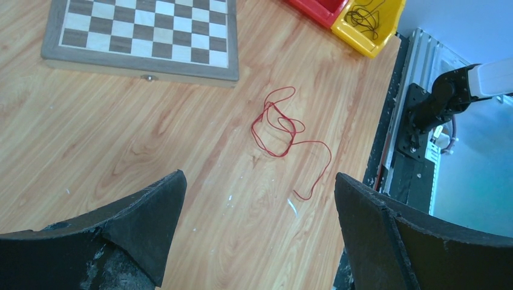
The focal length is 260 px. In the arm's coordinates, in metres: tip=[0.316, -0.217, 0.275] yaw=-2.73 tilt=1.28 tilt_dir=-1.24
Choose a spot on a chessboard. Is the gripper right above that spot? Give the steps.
Chessboard: pixel (152, 39)
Where the gripper would land: (211, 222)
Error right in the image: about -0.124 m
Error up in the image: about 0.282 m
Image right, in the arm's axes = (cos(yaw), sin(yaw)) = (cos(-2.73), sin(-2.73)) = (-0.916, -0.400)
Image up, in the arm's axes = (-sin(yaw), cos(yaw)) = (0.400, -0.916)
Move = error right * image right + error up * image up = -0.124 * (-0.916, -0.400) + 0.282 * (0.400, -0.916) = (0.226, -0.209) m
Target = tip + move = (0.316, -0.217) + (0.226, -0.209) = (0.542, -0.426) m
Length of the move = sqrt(0.226^2 + (-0.209)^2) = 0.308 m
Lined up (within 0.02 m)? 0.308 >= 0.02, so no
